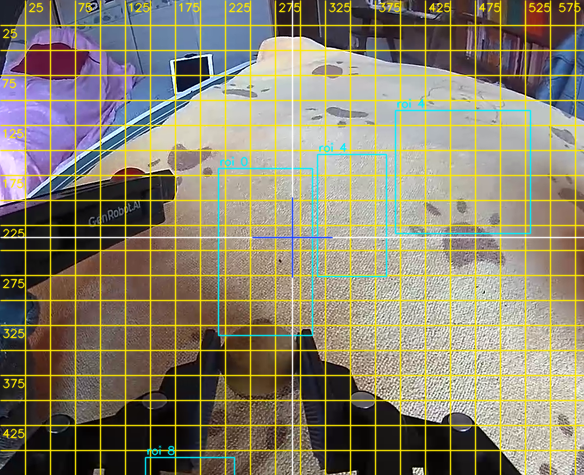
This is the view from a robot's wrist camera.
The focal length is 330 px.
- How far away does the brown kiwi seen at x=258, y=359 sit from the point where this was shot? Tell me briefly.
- About 11.0cm from the camera.
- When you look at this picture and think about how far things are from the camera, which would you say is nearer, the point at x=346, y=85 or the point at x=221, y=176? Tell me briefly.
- The point at x=221, y=176 is nearer.
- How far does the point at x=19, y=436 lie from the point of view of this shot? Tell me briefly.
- 7.5cm, roughly.
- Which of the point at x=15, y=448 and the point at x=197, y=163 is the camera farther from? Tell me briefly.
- It would be the point at x=197, y=163.
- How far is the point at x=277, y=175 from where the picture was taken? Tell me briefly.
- It's roughly 24.0cm from the lens.
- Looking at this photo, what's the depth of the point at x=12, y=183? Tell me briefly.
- About 78.5cm.
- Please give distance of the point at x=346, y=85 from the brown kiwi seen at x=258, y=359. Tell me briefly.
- About 35.6cm.
